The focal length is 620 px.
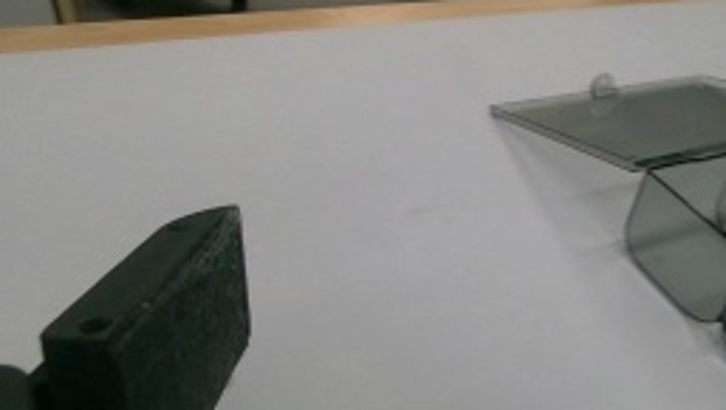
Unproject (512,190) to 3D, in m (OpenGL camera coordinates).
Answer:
(0.078, 0.007, -0.312)

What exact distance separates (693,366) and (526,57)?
266 mm

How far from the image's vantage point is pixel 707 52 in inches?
18.32

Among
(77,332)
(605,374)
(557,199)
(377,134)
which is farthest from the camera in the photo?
(377,134)

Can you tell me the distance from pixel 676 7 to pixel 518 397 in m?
0.475

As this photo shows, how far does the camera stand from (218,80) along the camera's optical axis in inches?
15.02

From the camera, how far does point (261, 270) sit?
0.855 feet

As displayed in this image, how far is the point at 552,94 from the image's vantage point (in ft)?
1.292

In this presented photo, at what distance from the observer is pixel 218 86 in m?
0.375

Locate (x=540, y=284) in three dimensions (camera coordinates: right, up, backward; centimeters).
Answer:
(7.7, -3.4, -26.0)

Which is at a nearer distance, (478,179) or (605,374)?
(605,374)

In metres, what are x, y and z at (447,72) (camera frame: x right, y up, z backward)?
(0.058, 0.090, -0.410)

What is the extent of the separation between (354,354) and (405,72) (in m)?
0.231

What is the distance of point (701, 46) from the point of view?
18.69 inches

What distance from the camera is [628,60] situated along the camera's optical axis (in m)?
0.444

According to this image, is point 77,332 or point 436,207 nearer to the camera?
point 77,332

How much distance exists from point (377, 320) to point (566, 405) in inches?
3.04

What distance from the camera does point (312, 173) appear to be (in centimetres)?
31.4

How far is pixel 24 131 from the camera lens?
1.082ft

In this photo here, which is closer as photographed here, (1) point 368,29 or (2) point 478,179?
(2) point 478,179

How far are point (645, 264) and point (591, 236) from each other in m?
0.028

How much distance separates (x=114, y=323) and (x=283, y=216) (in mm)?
221

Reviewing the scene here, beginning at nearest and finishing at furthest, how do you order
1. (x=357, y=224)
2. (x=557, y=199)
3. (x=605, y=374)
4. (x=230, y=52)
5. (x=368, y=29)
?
(x=605, y=374)
(x=357, y=224)
(x=557, y=199)
(x=230, y=52)
(x=368, y=29)
